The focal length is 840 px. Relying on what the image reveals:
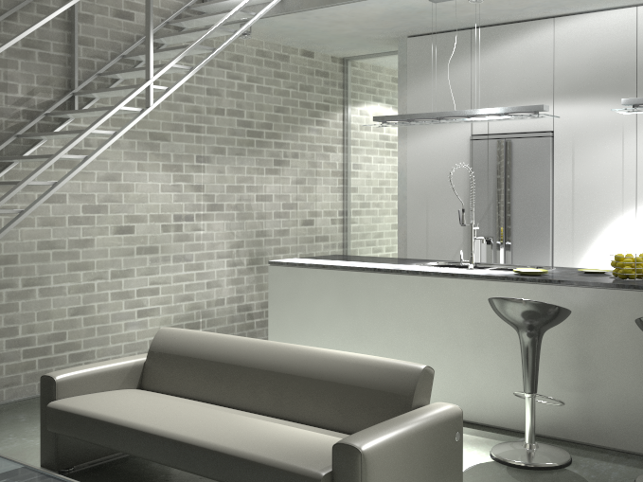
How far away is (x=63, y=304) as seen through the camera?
6.35 meters

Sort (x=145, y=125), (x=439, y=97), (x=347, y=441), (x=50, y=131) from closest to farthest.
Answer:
(x=347, y=441) → (x=50, y=131) → (x=145, y=125) → (x=439, y=97)

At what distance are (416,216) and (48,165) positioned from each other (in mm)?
3816

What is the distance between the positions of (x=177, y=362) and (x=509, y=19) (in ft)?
14.1

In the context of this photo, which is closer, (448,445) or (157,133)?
(448,445)

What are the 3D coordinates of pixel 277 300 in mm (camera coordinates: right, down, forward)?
(-338, 460, 6510)

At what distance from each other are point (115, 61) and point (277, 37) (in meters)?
1.92

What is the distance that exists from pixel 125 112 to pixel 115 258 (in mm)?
1418

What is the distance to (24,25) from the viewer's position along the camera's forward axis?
235 inches

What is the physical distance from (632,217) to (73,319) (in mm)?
4452

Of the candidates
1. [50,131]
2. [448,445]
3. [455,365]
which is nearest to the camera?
[448,445]

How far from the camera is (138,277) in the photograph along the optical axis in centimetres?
693

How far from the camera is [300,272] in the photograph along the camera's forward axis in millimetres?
6365

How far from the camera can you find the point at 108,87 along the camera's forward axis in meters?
6.53

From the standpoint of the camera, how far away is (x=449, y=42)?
7.64 metres

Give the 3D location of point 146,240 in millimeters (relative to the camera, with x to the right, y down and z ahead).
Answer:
(-1466, -8, 6981)

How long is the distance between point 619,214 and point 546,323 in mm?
2505

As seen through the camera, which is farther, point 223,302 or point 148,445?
point 223,302

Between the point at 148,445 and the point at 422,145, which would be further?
the point at 422,145

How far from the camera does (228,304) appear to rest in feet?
25.6

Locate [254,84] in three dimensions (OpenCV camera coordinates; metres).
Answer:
(-0.65, -1.50, 7.99)

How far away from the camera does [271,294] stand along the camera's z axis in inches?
258

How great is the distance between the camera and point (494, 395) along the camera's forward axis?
5.45 meters
